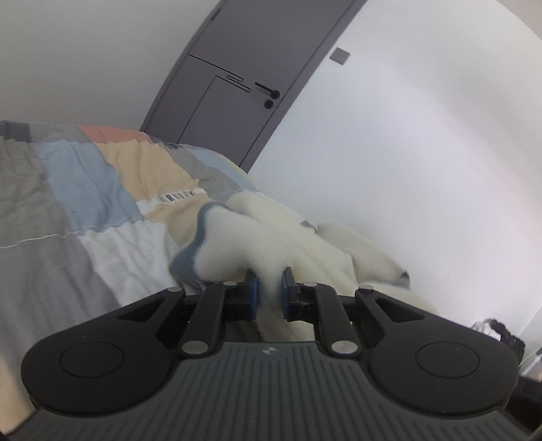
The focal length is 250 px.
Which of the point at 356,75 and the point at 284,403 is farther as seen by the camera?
the point at 356,75

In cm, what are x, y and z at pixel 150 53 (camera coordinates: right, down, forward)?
(-83.6, -109.9, 137.6)

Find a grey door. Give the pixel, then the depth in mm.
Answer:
[247,81], 1469 mm

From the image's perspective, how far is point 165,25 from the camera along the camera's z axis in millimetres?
1292

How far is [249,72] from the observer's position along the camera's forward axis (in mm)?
1458

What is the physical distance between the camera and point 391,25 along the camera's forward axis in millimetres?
1102

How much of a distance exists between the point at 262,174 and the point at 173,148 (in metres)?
0.739

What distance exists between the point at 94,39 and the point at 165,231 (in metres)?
1.397

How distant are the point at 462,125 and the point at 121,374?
5.064 ft

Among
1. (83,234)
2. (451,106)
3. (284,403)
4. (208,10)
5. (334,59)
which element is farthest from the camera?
(208,10)

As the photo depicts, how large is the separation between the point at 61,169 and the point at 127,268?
0.836ft

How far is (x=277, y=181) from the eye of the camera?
4.807 ft

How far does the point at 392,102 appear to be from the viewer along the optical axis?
1.180 m

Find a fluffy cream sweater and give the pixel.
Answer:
[298,244]

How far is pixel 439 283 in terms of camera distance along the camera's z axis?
1168mm

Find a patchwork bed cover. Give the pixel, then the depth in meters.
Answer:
(84, 210), 0.336 meters

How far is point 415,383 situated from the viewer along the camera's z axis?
42mm

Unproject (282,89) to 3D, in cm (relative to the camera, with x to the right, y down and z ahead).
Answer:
(6.5, -72.9, 139.8)

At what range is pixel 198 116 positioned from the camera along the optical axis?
5.290 feet

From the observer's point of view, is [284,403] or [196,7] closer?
[284,403]
